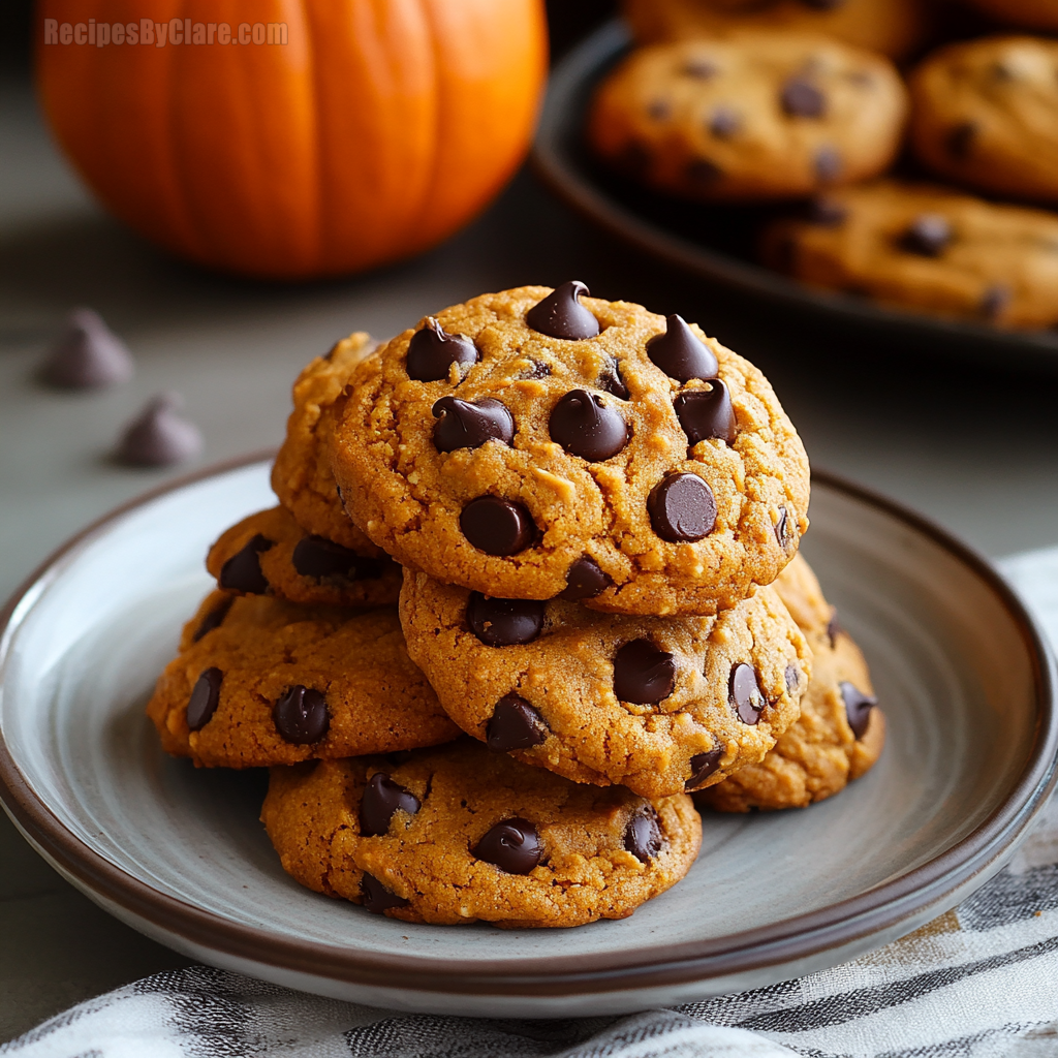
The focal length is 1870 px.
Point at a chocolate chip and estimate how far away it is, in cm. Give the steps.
Position in the image: (333, 561)
Edges: (294, 552), (381, 571)
Span in the image = sqrt((381 - 294)^2 + (571 - 552)^2) = 89 px
Real span ≈ 1.4 cm
Depth = focal length * real span / span in the image = 1870 * 1.4 / 89 = 29.4 cm
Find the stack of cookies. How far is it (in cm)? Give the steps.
Position in the image: (524, 616)
Edges: (201, 764), (804, 478)
Span in the image = sqrt((804 - 201)^2 + (764 - 478)^2) = 667 px
Real span ≈ 9.9 cm
Depth = focal length * real span / span in the image = 1870 * 9.9 / 667 = 27.8 cm
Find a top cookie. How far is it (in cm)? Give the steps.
Position in the image: (574, 457)
Edges: (334, 414), (807, 495)
Span in the image = sqrt((807 - 334)^2 + (495 - 414)^2) = 480 px
Real span ≈ 7.0 cm
Depth = focal length * real span / span in the image = 1870 * 7.0 / 480 = 27.3 cm
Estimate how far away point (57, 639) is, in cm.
32.5
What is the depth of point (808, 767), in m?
0.30
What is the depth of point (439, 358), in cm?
28.1
